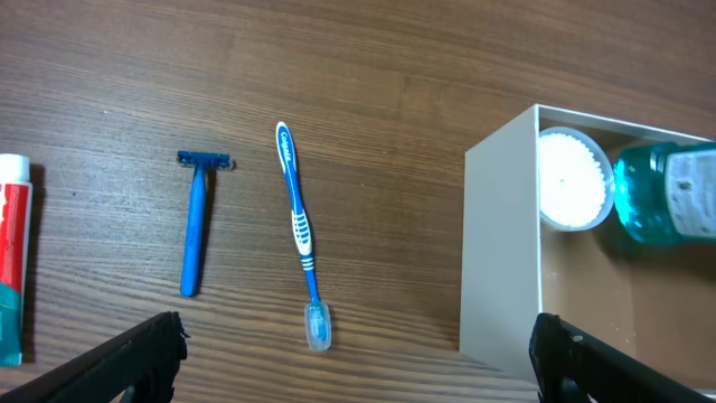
To keep away from the red-and-white toothpaste tube at column 16, row 186, should the gripper head left or head right?
right
hand right of the blue toothbrush at column 317, row 312?
Yes.
what sideways direction should the box at column 630, row 290 move in to be centred in the image horizontally?
left
Against the bottle at column 665, row 171, is the blue toothbrush at column 317, row 312 positioned right or left in this shot?
left
In the picture, does the path from the red-and-white toothpaste tube at column 16, row 186 to the box at column 630, row 290 go down or up?
down
Which way, left or right, should the blue razor at column 205, row 161 be dragged across the image to reach the box at column 630, row 290?
right
On the screen, to get to the box at column 630, row 290, which vertical direction does the bottle at column 665, row 171 need to take?
down
Relative to the blue toothbrush at column 317, row 312, is the bottle at column 665, row 171 up or down in the image?
up
